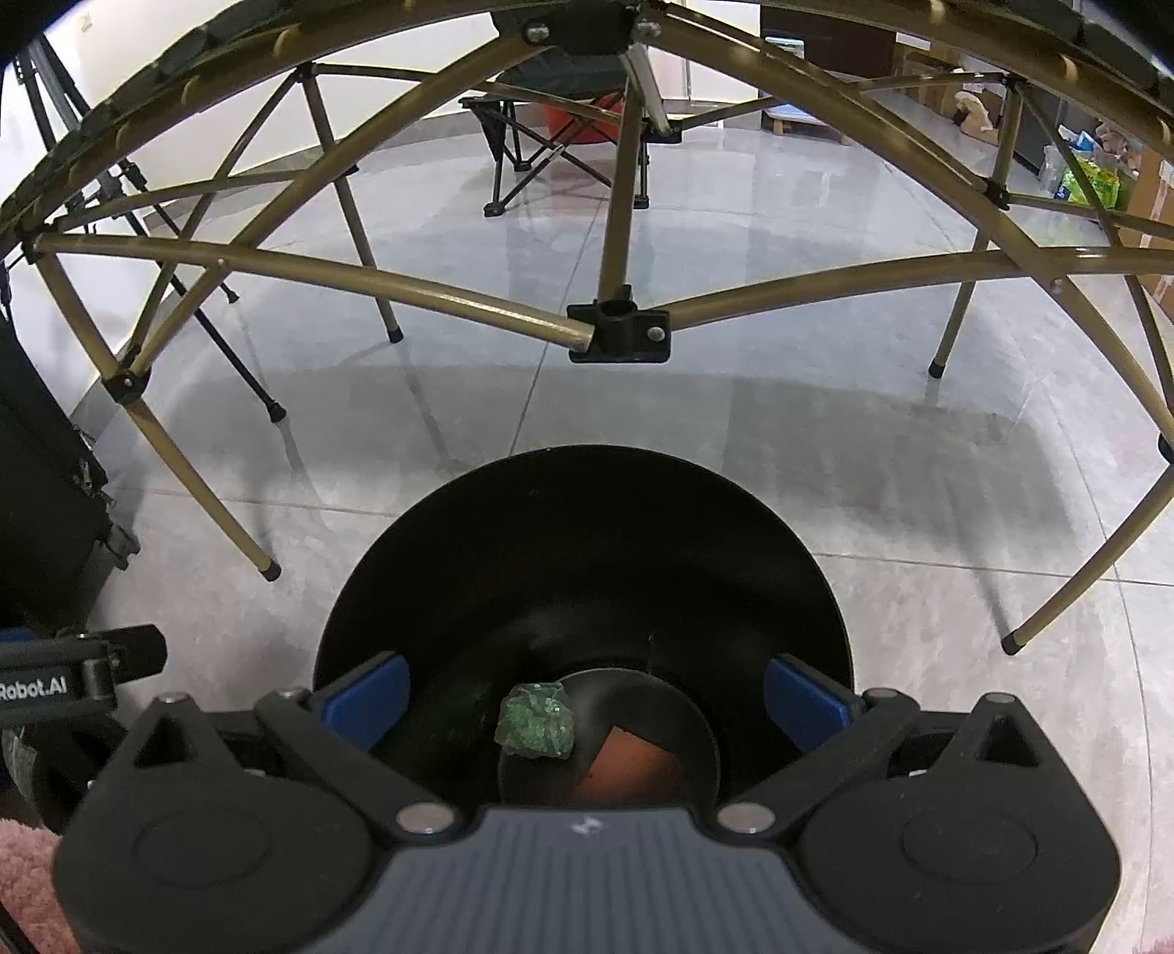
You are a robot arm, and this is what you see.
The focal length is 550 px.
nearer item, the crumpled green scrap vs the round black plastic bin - the round black plastic bin
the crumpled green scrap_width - 60 mm
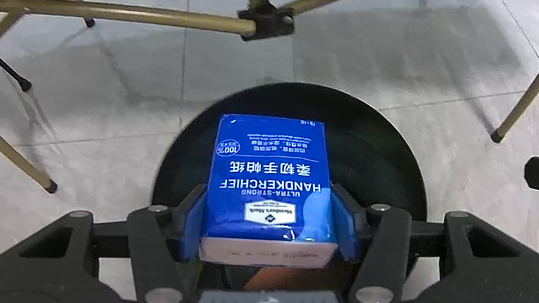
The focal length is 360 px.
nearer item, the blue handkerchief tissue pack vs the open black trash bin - the blue handkerchief tissue pack
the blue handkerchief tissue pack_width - 50 mm
